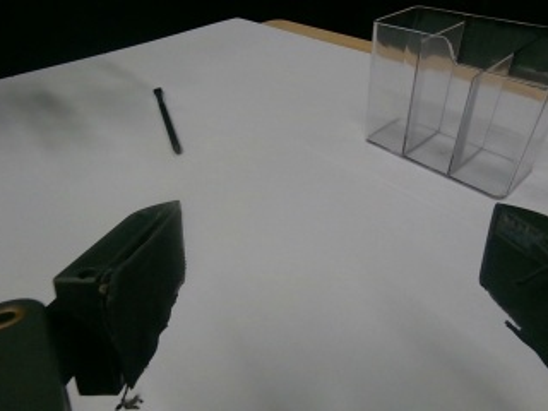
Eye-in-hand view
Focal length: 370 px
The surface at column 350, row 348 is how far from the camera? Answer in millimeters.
186 mm

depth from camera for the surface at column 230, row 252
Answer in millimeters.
244 mm

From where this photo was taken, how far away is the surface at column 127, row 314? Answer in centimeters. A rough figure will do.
7 cm

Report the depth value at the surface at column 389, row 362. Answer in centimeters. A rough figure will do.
18 cm

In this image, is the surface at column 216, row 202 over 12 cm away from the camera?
yes

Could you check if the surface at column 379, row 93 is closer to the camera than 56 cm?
yes

